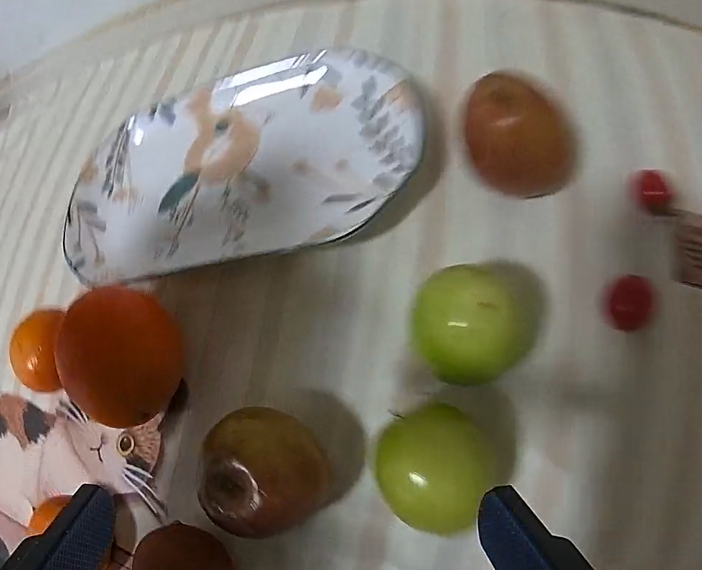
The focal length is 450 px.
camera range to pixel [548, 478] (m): 0.199
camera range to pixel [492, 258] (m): 0.249
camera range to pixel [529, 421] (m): 0.212
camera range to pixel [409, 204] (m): 0.274
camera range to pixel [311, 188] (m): 0.287
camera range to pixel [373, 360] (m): 0.245
